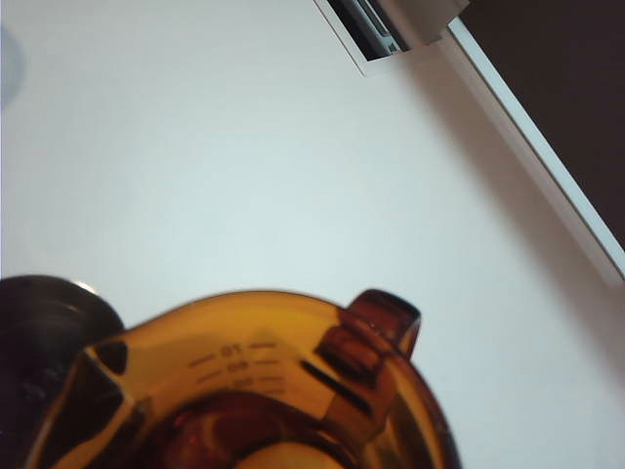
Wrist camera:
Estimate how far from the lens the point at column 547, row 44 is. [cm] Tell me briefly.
Approximately 39.2 centimeters.
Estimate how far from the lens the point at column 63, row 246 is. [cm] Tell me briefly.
Approximately 22.7 centimeters.
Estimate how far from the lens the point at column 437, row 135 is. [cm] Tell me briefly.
Approximately 40.0 centimeters.
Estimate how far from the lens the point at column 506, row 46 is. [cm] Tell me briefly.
Approximately 41.9 centimeters.
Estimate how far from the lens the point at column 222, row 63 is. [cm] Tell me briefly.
Approximately 31.9 centimeters.
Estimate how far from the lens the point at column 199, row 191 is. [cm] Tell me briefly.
Approximately 27.3 centimeters.
